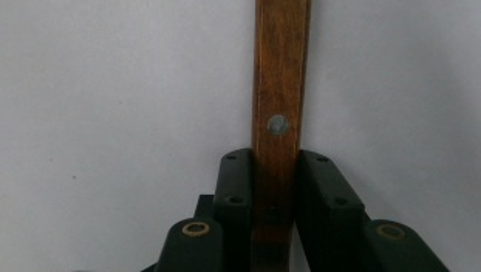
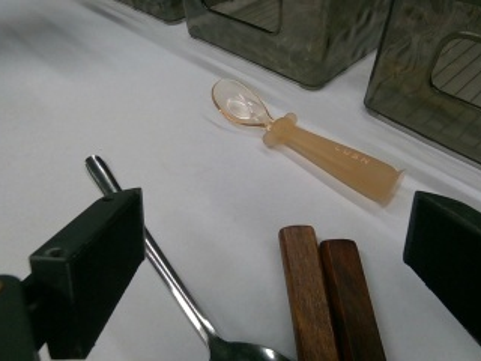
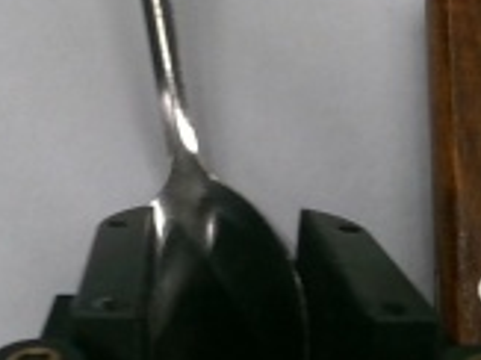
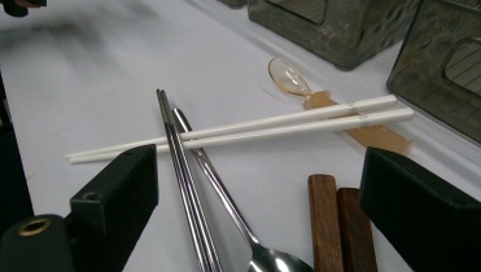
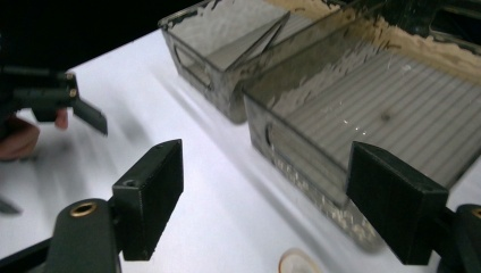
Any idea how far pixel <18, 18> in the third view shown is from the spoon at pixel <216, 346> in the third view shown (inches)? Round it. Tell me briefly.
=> That's roughly 3 inches.
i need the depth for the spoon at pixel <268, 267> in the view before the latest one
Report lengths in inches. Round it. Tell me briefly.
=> Depth: 5 inches.
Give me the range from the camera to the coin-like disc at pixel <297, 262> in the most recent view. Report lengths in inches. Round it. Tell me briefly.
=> 7 inches from the camera.
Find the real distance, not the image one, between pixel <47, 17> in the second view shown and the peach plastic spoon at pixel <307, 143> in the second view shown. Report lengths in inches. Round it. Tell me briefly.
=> It comes to 14 inches.
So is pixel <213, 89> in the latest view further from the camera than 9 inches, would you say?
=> yep
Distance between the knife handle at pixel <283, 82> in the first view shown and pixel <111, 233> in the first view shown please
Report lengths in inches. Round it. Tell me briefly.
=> Straight line: 3 inches.
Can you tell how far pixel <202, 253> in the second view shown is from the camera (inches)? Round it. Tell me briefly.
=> About 6 inches.
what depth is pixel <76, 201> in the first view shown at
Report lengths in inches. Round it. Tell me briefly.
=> It's about 4 inches away.
